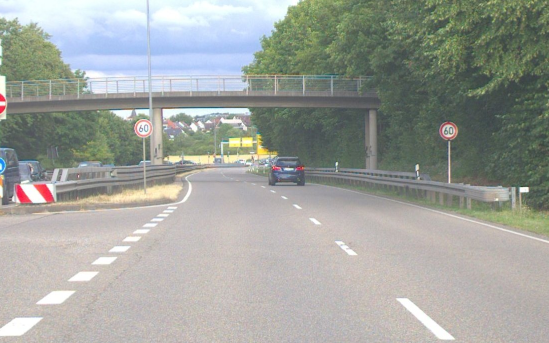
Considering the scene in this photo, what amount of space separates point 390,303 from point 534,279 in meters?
3.72

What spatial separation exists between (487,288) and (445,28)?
30589 millimetres

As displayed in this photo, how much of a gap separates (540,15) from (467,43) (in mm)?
2206

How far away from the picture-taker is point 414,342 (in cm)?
1394

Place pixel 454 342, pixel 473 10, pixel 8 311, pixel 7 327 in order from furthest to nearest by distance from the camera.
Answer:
pixel 473 10 > pixel 8 311 > pixel 7 327 > pixel 454 342

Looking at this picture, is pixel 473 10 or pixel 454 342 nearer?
pixel 454 342

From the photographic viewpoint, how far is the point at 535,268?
22936mm

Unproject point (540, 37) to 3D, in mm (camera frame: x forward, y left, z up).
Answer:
(48135, -7442, 3726)

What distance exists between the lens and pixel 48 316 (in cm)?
1597

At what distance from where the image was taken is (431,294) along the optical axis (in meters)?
18.8

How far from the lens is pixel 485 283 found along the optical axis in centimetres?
2047

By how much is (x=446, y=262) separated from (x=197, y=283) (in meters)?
5.46

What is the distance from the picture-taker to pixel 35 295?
18.4m

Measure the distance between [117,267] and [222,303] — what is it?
566 cm

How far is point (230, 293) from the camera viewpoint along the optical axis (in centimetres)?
1858

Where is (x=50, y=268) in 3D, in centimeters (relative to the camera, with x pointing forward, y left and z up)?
(2265, 296, -127)

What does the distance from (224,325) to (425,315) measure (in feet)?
7.42

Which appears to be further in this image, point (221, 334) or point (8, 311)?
point (8, 311)

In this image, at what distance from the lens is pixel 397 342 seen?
45.7 feet

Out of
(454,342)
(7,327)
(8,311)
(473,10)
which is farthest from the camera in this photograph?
(473,10)

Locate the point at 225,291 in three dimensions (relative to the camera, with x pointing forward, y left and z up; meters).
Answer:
(18.94, 0.54, -1.31)

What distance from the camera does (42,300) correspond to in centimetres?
1775
